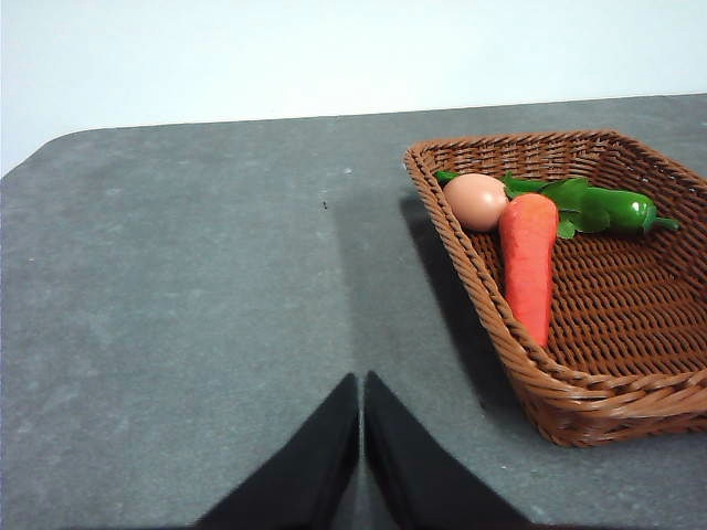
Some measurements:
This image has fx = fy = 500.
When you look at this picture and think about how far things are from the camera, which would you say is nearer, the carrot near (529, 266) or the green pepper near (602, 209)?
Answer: The carrot, I think.
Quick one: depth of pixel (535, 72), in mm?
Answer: The camera is 718 millimeters from pixel (535, 72).
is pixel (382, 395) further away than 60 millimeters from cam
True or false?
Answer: True
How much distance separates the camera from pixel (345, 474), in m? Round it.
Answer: It's about 0.10 meters away.
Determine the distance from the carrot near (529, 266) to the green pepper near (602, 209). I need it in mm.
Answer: The distance is about 108 millimeters.
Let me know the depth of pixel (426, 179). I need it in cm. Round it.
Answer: The camera is 38 centimeters from pixel (426, 179).
